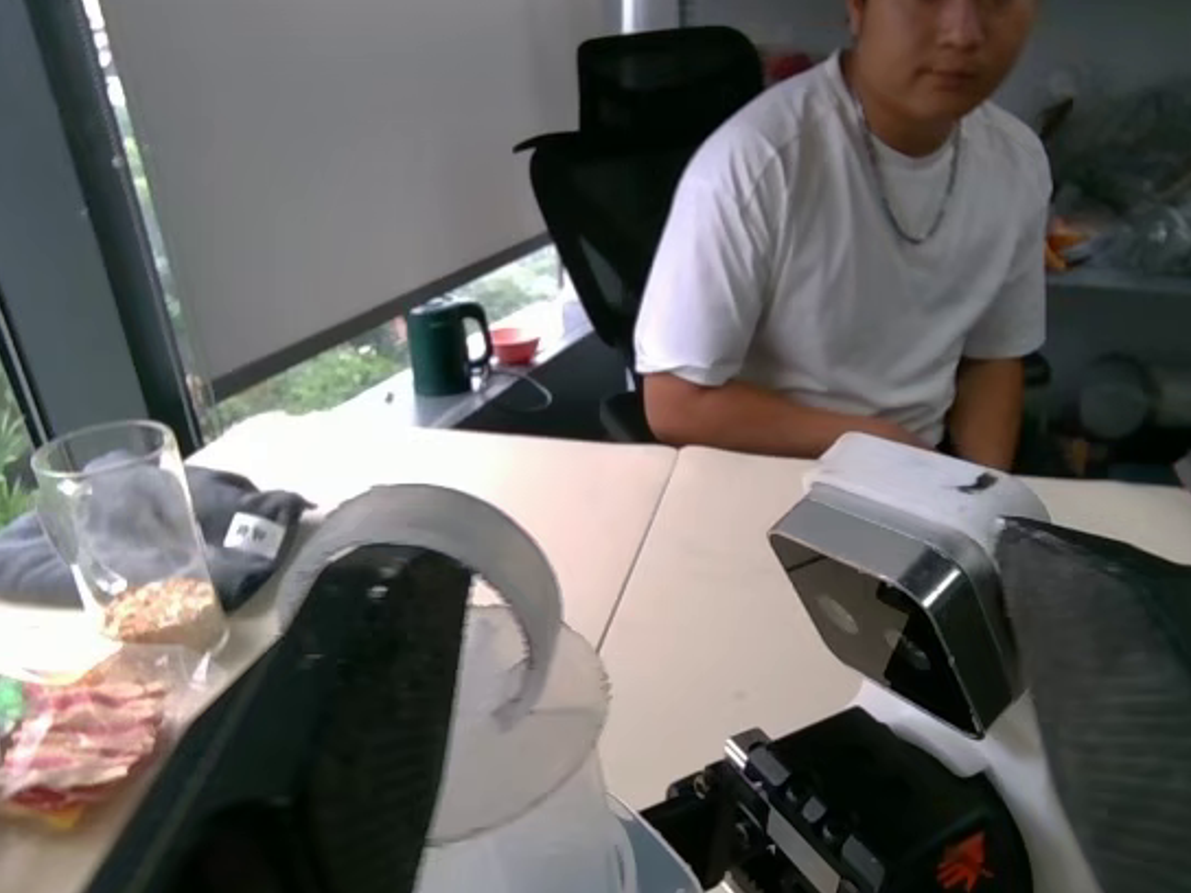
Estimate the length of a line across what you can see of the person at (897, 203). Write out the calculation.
Actual span ≈ 41.9 cm
Edges: (676, 190), (1048, 212)
Apparent span = √((1048 - 676)² + (212 - 190)²) = 373 px
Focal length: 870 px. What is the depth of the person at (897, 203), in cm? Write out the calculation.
Depth = focal length · actual span / apparent span = 870 · 41.9 / 373 = 97.7 cm
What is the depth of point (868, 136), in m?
0.86
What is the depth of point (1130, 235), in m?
1.33
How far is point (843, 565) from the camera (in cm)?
14.3
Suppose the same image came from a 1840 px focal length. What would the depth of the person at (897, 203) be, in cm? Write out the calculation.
Depth = focal length · actual span / apparent span = 1840 · 41.9 / 373 = 206.7 cm
